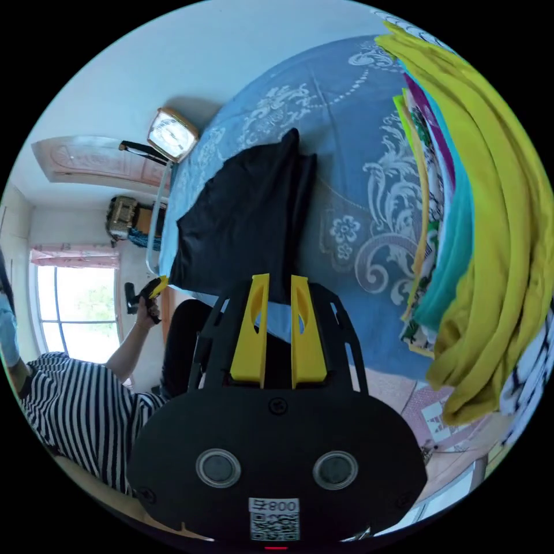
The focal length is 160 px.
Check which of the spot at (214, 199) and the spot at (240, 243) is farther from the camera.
spot at (214, 199)
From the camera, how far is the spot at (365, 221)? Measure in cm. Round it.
20
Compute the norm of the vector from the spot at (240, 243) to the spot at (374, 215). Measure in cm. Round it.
28
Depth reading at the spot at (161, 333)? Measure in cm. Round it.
307
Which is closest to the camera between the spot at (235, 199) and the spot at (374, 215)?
spot at (374, 215)
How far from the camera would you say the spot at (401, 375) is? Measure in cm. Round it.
16
